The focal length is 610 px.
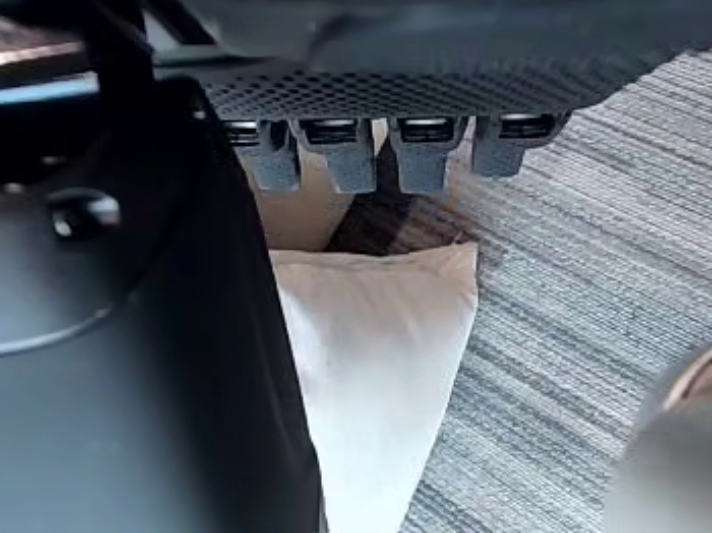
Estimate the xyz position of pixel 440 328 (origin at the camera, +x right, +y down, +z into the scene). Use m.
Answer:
(0.071, 0.053, 0.514)

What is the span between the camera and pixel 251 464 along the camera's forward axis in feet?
0.197

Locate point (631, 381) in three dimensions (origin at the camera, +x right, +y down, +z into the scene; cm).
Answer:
(23.6, 9.9, 52.5)

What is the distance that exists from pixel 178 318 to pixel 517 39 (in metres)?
0.039

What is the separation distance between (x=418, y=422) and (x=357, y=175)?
0.405m

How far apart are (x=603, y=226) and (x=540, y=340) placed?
0.379ft

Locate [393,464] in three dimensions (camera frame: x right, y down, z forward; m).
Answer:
(0.030, 0.160, 0.489)

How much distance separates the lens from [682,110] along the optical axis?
1.724ft

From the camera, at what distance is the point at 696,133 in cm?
52.0

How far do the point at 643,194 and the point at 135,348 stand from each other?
1.823 ft

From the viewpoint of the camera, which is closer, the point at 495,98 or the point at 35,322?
the point at 35,322

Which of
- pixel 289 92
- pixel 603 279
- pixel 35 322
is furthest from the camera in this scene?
pixel 603 279

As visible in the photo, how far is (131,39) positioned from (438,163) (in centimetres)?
7.6

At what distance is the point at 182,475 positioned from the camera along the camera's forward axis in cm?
5.3

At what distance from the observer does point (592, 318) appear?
54.1 cm

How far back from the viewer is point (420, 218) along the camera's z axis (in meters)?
0.614

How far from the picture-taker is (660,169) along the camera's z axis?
529 millimetres

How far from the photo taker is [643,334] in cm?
52.3

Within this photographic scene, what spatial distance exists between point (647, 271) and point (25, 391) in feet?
1.810

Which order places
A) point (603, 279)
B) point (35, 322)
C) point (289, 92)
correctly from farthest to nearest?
1. point (603, 279)
2. point (289, 92)
3. point (35, 322)

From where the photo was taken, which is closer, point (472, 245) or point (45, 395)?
point (45, 395)

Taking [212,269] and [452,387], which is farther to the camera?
[452,387]

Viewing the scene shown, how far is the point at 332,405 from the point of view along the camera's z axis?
1.260 feet
